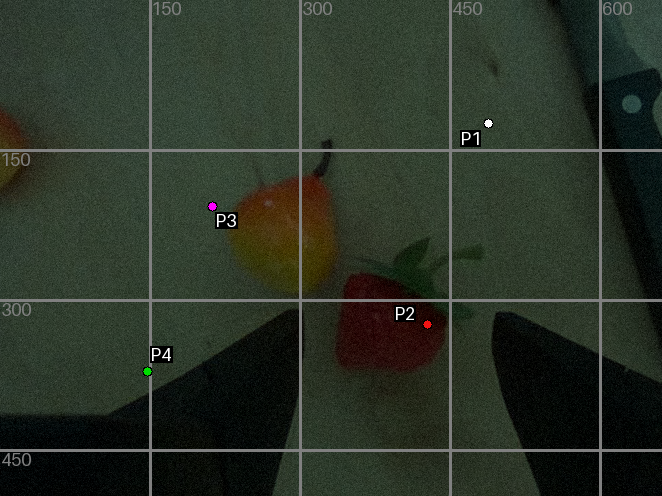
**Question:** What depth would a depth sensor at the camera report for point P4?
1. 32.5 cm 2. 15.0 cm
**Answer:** 2

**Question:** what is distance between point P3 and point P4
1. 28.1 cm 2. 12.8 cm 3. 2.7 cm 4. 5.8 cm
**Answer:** 4

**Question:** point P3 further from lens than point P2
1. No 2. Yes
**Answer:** 2

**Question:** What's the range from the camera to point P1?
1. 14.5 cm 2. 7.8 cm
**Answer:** 1

